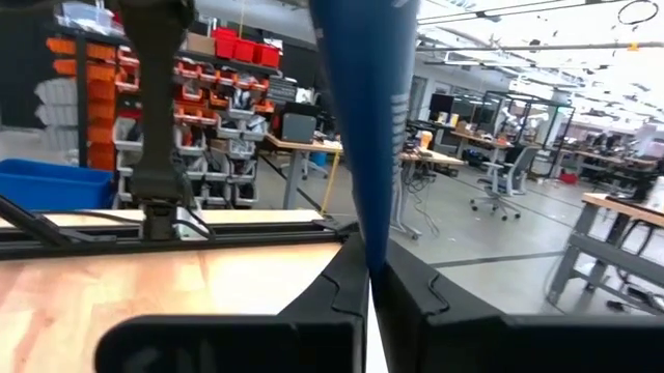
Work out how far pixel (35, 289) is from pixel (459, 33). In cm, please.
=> About 537 centimeters
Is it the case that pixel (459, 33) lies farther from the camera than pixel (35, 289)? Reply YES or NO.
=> YES
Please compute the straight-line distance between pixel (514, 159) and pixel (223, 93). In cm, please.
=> About 381 centimeters
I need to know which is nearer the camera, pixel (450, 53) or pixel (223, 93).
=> Pixel (223, 93)
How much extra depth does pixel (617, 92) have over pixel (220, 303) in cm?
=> About 414 centimeters
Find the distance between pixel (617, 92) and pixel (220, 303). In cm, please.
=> About 602 centimeters
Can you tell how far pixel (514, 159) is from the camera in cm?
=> About 439 centimeters
